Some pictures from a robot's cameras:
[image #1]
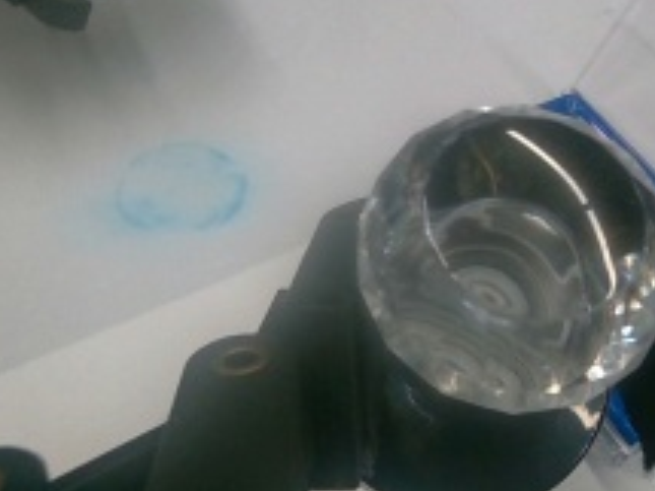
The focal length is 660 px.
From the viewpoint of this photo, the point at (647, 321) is 3.1 inches away.
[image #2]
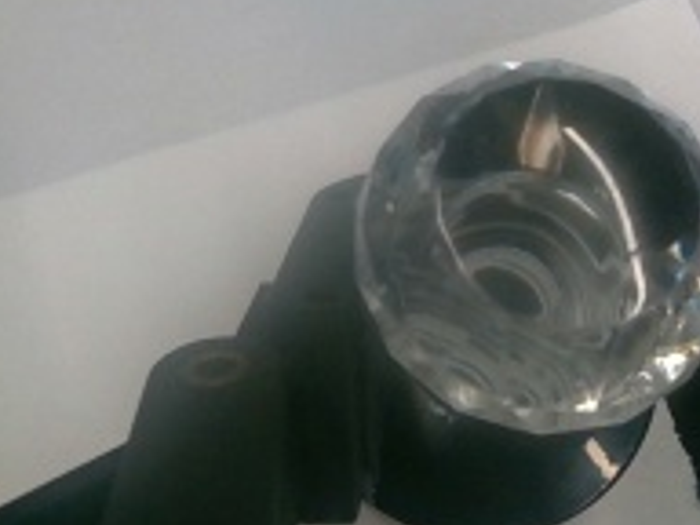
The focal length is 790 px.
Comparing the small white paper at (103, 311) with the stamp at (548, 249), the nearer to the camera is the stamp.
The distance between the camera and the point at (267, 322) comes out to 3.3 inches.
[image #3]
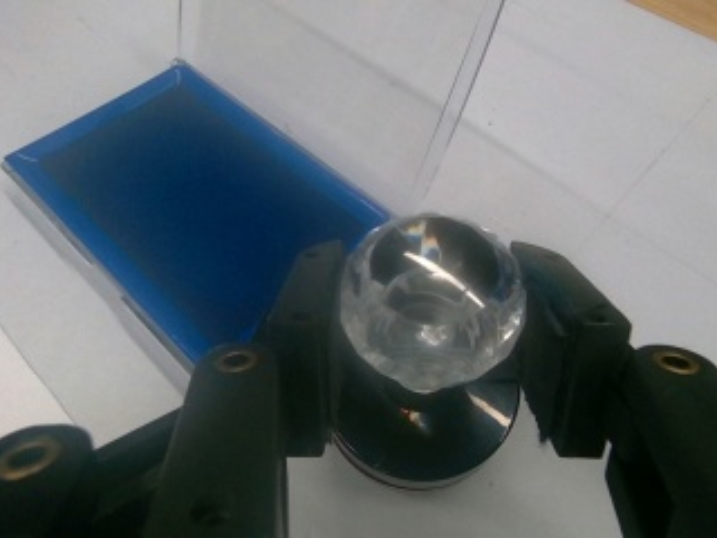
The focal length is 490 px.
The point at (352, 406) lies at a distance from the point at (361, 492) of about 1.9 inches.
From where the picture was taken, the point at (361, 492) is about 5.7 inches away.
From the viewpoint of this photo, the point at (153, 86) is 8.6 inches away.
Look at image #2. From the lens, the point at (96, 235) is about 5.4 inches away.
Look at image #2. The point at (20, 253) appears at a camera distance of 5.4 inches.
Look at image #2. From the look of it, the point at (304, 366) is 3.2 inches from the camera.
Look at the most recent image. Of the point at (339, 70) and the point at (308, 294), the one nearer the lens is the point at (308, 294).
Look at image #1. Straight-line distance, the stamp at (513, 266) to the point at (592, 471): 5.7 inches.
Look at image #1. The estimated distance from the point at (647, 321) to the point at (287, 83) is 9.6 inches.
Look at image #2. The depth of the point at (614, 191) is 3.5 inches.
